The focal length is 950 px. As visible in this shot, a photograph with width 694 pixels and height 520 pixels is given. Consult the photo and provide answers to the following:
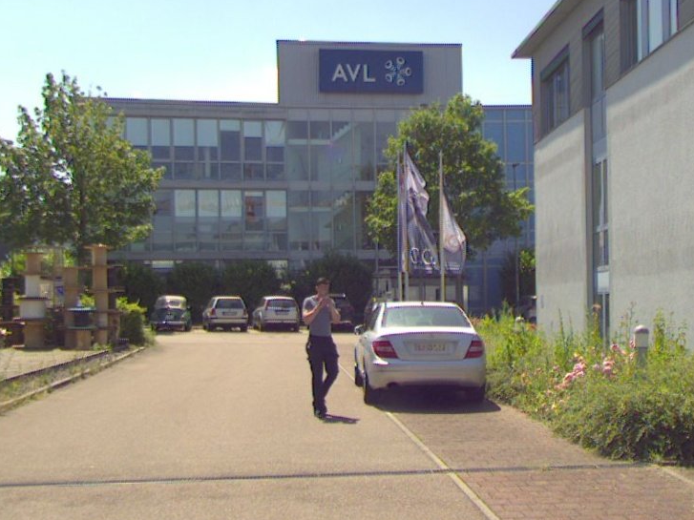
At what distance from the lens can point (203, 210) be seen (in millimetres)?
50091

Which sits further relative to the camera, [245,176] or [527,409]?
[245,176]

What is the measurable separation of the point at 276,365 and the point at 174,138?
31467mm

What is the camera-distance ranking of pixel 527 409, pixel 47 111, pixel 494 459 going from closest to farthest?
pixel 494 459, pixel 527 409, pixel 47 111

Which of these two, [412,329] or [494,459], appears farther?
[412,329]

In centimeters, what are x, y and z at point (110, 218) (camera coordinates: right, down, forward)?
(-989, -166, 4003)

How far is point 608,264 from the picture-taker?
23235 mm

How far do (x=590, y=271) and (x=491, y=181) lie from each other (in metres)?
18.6

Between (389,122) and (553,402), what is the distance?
4244cm

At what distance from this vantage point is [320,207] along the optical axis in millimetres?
51313

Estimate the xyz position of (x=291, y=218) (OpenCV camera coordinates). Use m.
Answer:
(-2.96, -2.09, 51.20)

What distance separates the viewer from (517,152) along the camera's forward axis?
5213 cm

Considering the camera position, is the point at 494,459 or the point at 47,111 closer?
the point at 494,459

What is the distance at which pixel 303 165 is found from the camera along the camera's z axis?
54.6m

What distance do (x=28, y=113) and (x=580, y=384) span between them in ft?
114

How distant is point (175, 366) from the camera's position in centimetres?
2102

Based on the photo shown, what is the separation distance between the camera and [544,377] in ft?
40.1

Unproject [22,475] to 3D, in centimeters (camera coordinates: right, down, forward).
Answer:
(-280, 179, 816)

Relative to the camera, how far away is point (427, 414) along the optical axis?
11874mm

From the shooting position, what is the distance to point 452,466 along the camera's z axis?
8285 millimetres

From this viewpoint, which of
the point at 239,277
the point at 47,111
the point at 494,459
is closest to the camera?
the point at 494,459

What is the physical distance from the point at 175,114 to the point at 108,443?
41595 mm

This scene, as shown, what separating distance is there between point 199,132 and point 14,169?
13.6 metres
